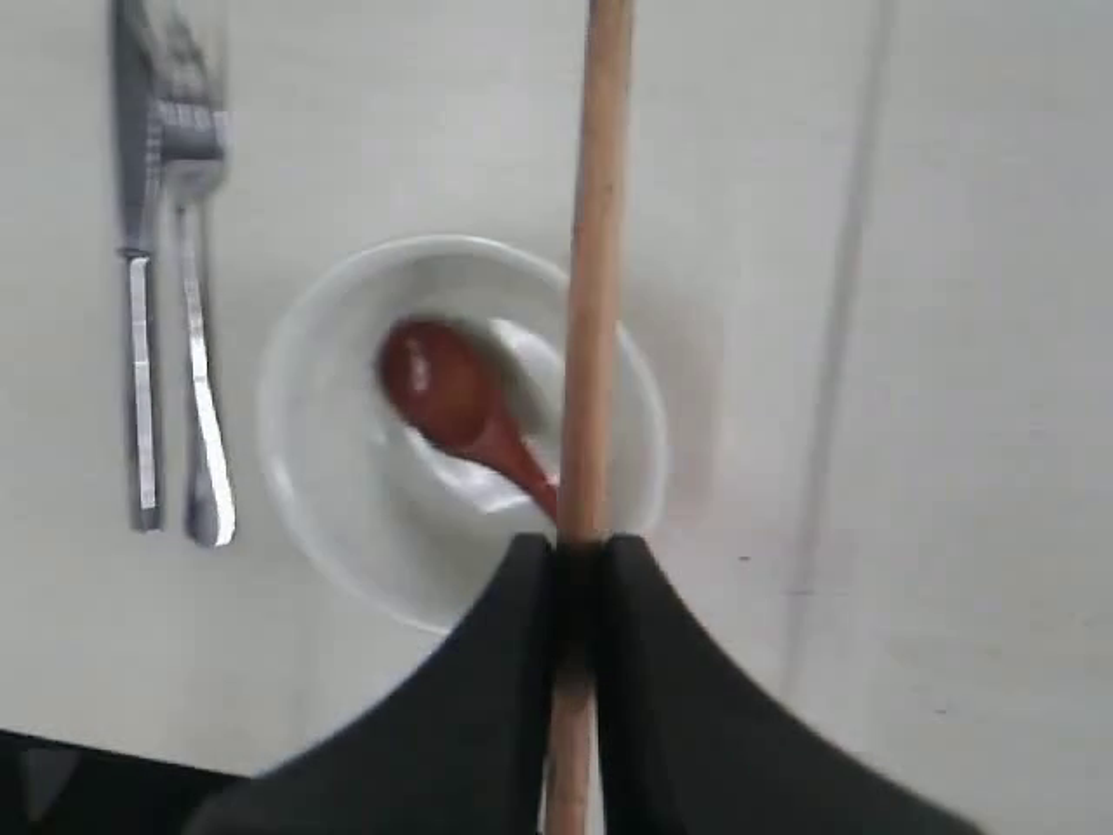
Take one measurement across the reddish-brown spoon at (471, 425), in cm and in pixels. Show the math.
Real size ≈ 2.7 cm
Edges: (444, 451), (503, 397)
Size in the image = sqrt((503 - 444)^2 + (451 - 397)^2) = 80 px
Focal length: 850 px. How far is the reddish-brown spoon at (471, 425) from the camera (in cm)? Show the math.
Distance from the camera = focal length * real size / size in the image = 850 * 2.7 / 80 = 28.7 cm
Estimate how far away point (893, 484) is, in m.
0.29
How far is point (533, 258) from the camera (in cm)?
24.6
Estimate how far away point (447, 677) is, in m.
0.08
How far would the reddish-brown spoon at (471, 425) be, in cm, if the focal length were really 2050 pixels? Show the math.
Distance from the camera = focal length * real size / size in the image = 2050 * 2.7 / 80 = 69.2 cm
